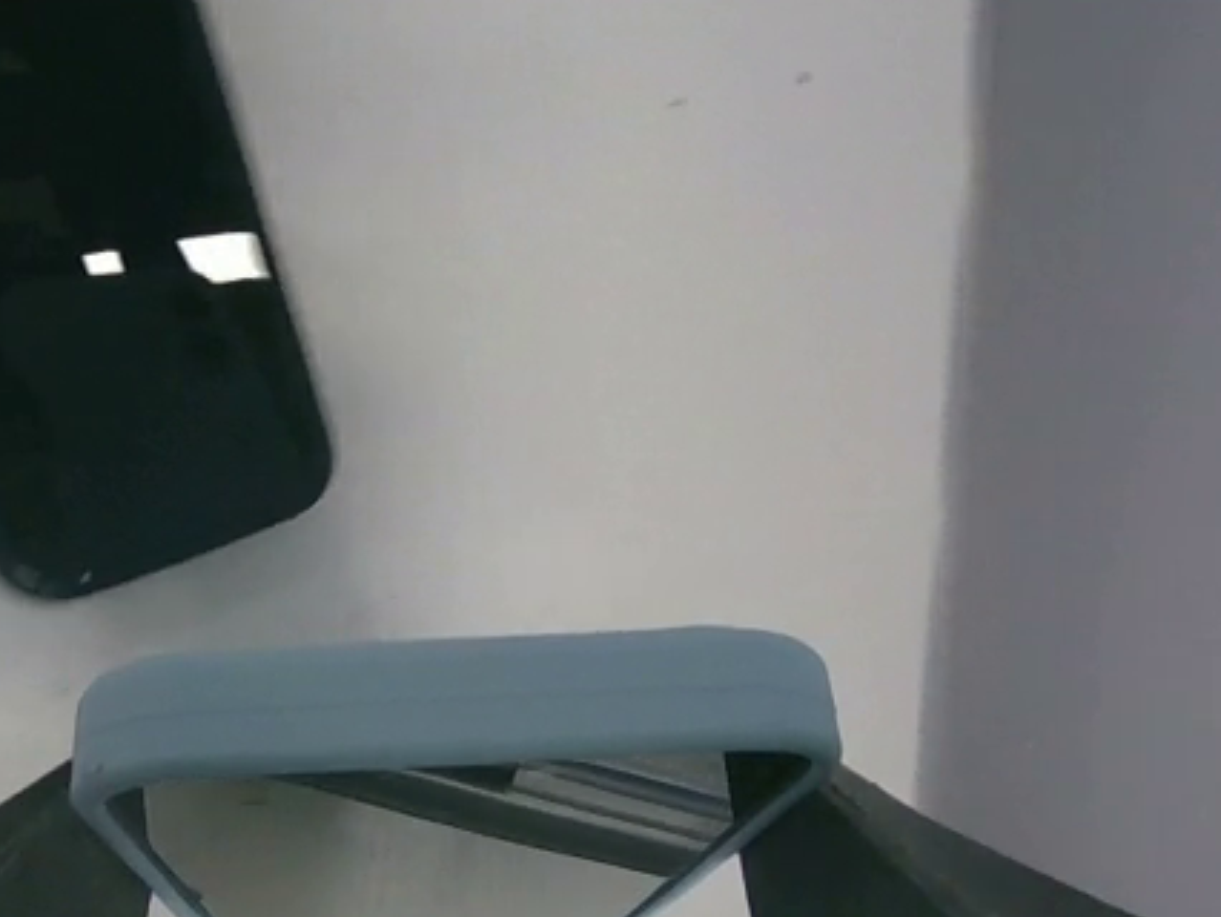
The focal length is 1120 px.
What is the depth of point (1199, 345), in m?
0.309
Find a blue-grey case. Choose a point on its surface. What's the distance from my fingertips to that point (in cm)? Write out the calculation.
Where the fingertips would meet: pixel (451, 746), depth ≈ 14.9 cm
Blue-grey case: pixel (454, 729), depth ≈ 9.8 cm
Ahead = object depth − fingertip depth = 9.8 − 14.9 = -5.1 cm
Right of the fingertips ≈ 0.1 cm
Down from the fingertips ≈ -0.8 cm
Total distance = √(ahead² + right² + down²) = √((-5.1)² + 0.1² + (-0.8)²) = 5.2 cm
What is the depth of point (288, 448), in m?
0.241
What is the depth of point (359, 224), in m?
0.240
